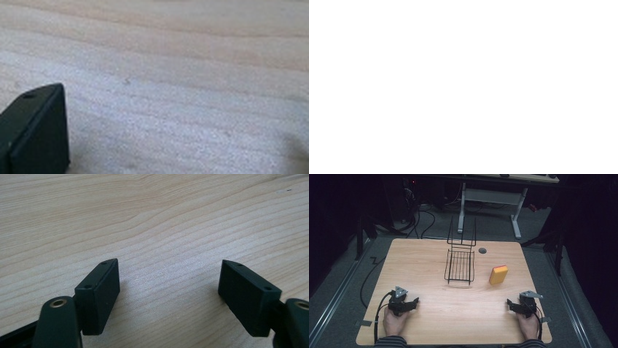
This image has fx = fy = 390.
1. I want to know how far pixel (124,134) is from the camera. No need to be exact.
109 millimetres.
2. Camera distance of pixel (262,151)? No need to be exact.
106 millimetres.
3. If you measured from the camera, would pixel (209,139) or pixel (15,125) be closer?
Pixel (15,125).
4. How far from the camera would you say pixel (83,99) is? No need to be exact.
115 millimetres.
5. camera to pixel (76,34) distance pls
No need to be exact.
127 millimetres.
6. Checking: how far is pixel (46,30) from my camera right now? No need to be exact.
128 millimetres.
